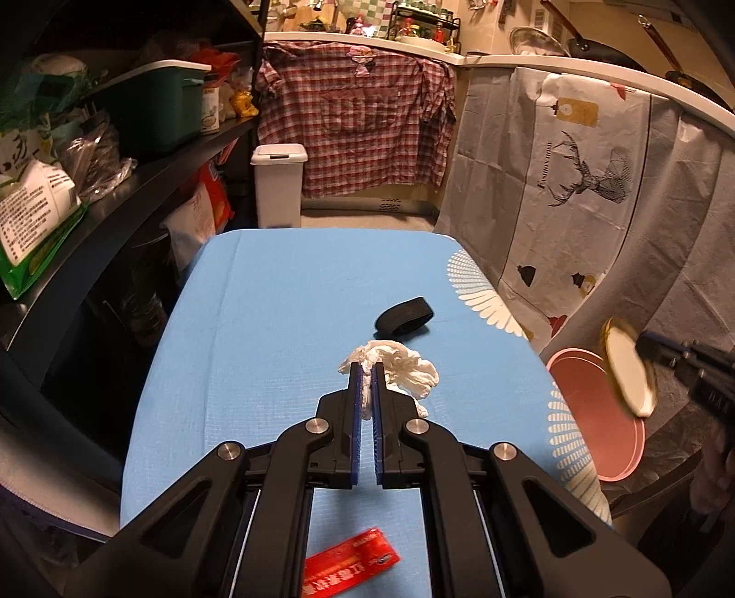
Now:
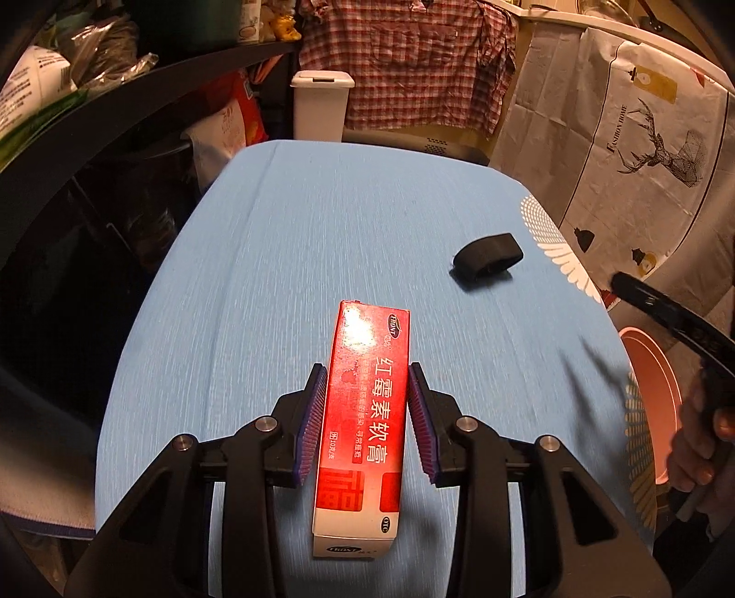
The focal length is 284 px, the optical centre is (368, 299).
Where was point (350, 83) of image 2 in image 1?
[304, 157]
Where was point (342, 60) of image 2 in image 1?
[296, 132]
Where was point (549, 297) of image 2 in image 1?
[467, 341]
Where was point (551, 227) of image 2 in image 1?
[476, 277]
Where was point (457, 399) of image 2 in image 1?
hidden
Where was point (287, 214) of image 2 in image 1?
[251, 300]
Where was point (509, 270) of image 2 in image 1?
[426, 325]
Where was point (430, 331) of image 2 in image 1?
hidden
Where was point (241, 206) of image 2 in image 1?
[216, 294]
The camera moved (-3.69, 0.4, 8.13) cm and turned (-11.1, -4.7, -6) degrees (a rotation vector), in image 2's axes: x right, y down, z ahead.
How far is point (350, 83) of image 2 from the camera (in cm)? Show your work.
Same point in image 1: (304, 157)
Lens distortion: too large to triangulate
Depth by eye ≈ 67.2 cm
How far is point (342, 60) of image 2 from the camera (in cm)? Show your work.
Same point in image 1: (296, 132)
Lens distortion: too large to triangulate
Depth by eye ≈ 74.3 cm
